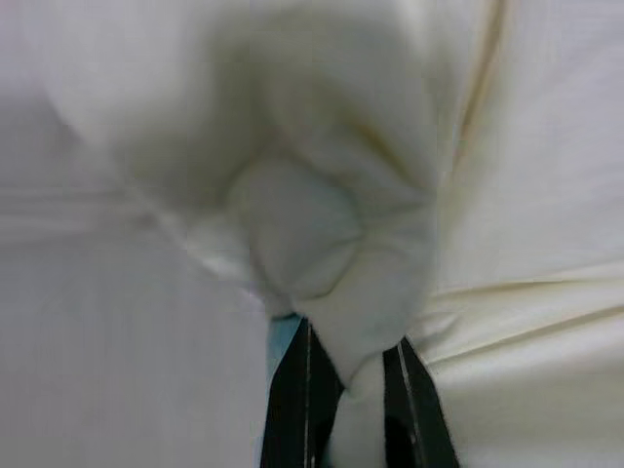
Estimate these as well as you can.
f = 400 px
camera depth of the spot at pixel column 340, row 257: 7.4 centimetres.
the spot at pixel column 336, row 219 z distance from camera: 7.5 centimetres.
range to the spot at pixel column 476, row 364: 10.4 centimetres.
